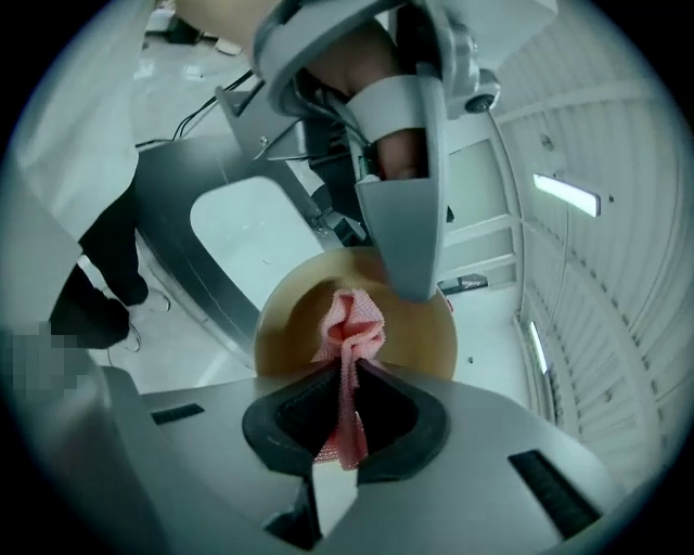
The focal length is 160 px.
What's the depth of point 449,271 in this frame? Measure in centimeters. 369.8 centimeters
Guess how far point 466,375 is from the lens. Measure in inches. 136.5 inches
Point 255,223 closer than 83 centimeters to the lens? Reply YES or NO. YES
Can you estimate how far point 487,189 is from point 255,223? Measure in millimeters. 3791 millimeters
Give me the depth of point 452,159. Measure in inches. 90.5 inches
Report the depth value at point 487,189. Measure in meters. 2.343 meters
